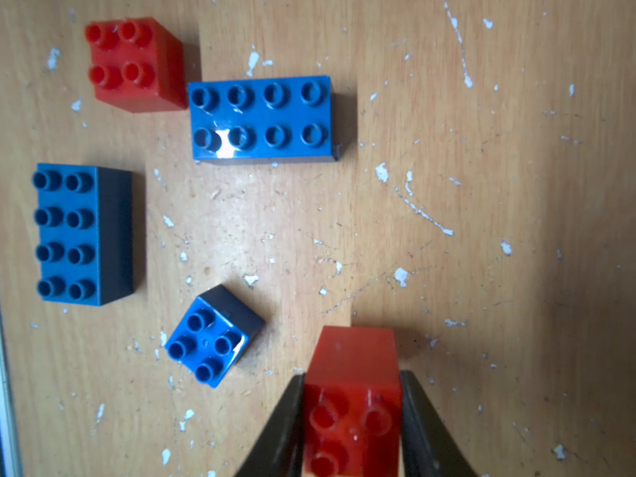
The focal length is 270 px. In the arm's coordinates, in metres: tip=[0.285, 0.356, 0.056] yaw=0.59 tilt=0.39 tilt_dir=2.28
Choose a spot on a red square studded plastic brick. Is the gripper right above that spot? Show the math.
Red square studded plastic brick: at (350, 417)
Going straight down, the gripper lands at: (346, 388)
Offset right in the image ≈ 0.002 m
Offset up in the image ≈ -0.001 m
Image right, in the arm's axes = (cos(yaw), sin(yaw)) = (cos(0.59), sin(0.59)) = (0.831, 0.556)
Image up, in the arm's axes = (-sin(yaw), cos(yaw)) = (-0.556, 0.831)
Move = offset right · image right + offset up · image up = 0.002 · (0.831, 0.556) + (-0.001) · (-0.556, 0.831) = (0.002, 0.000) m
Target = tip + move = (0.285, 0.356) + (0.002, 0.000) = (0.287, 0.356) m
Distance to move = √(0.002² + 0.000²) = 0.002 m
Lined up (within 0.02 m)? 0.002 < 0.02, so yes
